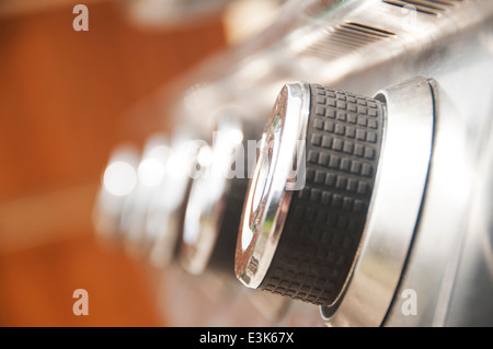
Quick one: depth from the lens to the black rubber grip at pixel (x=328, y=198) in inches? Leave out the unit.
7.2
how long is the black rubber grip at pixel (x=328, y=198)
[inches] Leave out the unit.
1.9
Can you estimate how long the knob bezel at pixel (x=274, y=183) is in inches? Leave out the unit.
1.9
